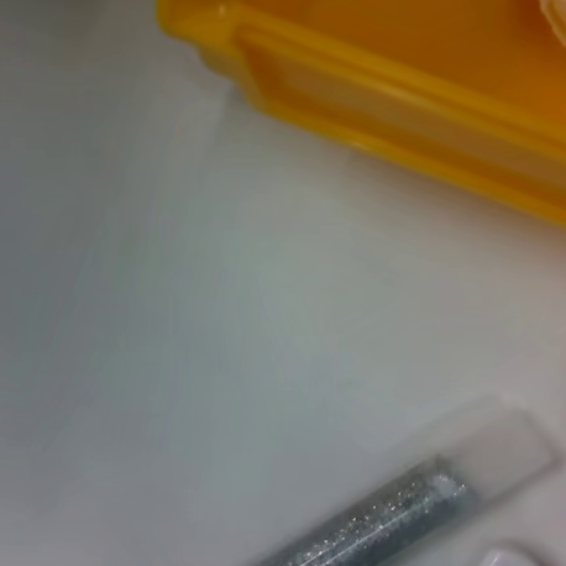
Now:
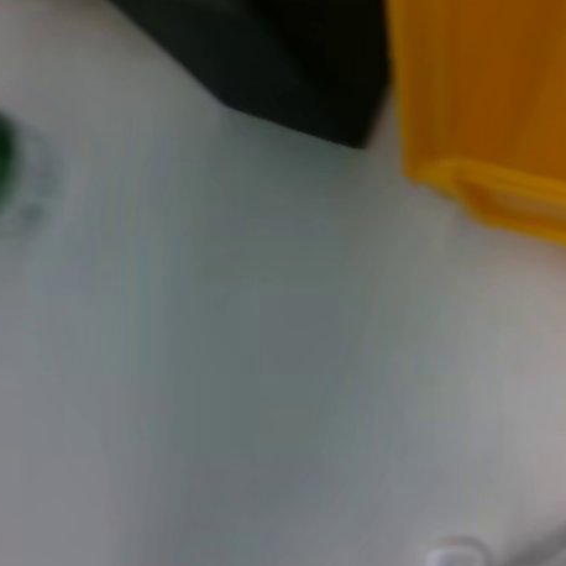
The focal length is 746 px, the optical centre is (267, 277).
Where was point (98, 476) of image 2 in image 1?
out of view
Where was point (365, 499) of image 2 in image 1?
[118, 484]
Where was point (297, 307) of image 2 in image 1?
[30, 219]
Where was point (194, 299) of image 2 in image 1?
out of view
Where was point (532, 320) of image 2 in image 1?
[344, 253]
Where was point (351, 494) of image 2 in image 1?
[99, 478]
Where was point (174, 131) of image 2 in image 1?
out of view
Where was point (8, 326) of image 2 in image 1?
out of view
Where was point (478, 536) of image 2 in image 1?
[263, 527]
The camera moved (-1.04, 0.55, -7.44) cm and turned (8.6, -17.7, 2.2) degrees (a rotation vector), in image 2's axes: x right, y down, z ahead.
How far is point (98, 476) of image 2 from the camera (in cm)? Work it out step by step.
In image 1: out of view, so can't triangulate
Estimated depth ≈ 30.3 cm
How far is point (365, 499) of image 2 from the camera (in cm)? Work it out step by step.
In image 1: (118, 484)
Lens distortion: small
Corrected for the turn = (118, 484) rotated by (-8.6, 17.7, -2.2) degrees = (360, 610)
Disparity in y = 610 − 499 = 111 px
Pixels from centre = 610 − 277 = 333 px
Depth = (focal length × move down − pixels from centre × move ahead) / disparity = (746 × 0.55 − 333 × (-7.44)) / 111 = (410.3 − (-2477.52)) / 111 = 2887.82 / 111 = 26.0 cm
